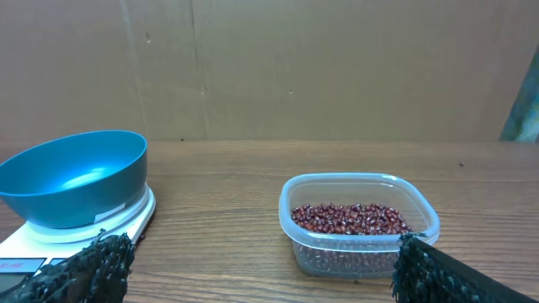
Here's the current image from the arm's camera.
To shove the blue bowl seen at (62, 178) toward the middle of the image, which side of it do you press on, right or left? left
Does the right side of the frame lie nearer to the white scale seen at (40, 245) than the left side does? no
